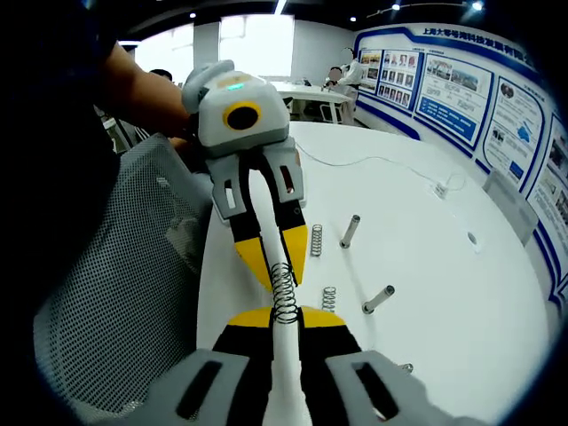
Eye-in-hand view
Operator: Is the surface at (381,318) nearer to the camera than the surface at (334,193), or the other way round? Reply in plain English.
Robot: The surface at (381,318), I think.
Operator: Depth to the surface at (426,185), please. Reply in plain English.
Robot: About 45 centimetres from the camera.
Operator: Give me the range from the camera to the surface at (308,181). Reply in plain English.
Robot: It's roughly 40 centimetres from the lens.
Operator: Give the depth of the surface at (208,267) relative to the camera. Reply in plain English.
Robot: 24 centimetres, roughly.
Operator: how far the surface at (308,181) from the surface at (319,254)
Reply in plain English.
Robot: Estimated: 19 centimetres.
Operator: Guess how far the surface at (319,254) is from the lens. Reply in plain English.
Robot: 26 centimetres.
